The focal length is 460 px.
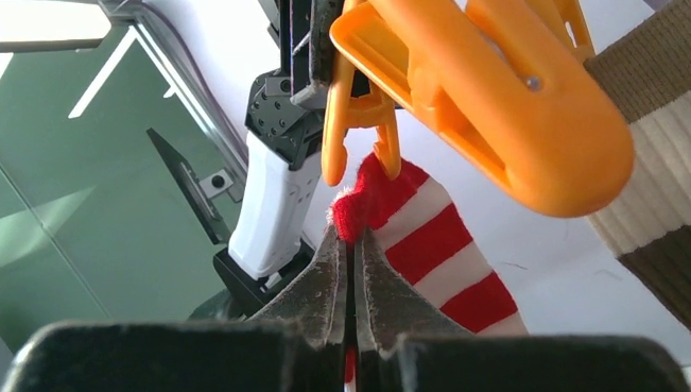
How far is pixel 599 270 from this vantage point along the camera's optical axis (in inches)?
25.22

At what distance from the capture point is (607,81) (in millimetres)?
135

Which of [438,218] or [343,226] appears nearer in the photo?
[343,226]

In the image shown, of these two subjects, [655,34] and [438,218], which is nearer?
[655,34]

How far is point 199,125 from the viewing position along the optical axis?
848 millimetres

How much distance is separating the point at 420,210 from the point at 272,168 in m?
0.229

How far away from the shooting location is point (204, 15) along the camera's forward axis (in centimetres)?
79.6

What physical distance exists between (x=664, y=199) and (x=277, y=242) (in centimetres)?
36.1

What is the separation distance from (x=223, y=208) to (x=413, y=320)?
0.820 metres

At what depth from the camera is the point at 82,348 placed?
0.034 meters

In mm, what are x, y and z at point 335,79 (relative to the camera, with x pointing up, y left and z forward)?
(36, 3, 141)

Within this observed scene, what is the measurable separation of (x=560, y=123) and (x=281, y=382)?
72 millimetres

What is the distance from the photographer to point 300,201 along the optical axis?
1.384ft

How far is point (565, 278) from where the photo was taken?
0.668 metres

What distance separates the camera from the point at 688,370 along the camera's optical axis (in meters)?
0.561

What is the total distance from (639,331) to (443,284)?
2.064 ft

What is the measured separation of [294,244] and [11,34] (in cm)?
50.6

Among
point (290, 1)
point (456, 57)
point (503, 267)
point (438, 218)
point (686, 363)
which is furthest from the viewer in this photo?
point (503, 267)

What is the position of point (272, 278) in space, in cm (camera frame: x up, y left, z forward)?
(-8.9, 7.9, 49.8)

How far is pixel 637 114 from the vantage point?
0.132 m

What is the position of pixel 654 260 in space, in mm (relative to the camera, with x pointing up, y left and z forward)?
(-21, -99, 143)

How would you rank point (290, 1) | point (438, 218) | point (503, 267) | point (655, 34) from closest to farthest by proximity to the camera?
point (655, 34) → point (438, 218) → point (290, 1) → point (503, 267)
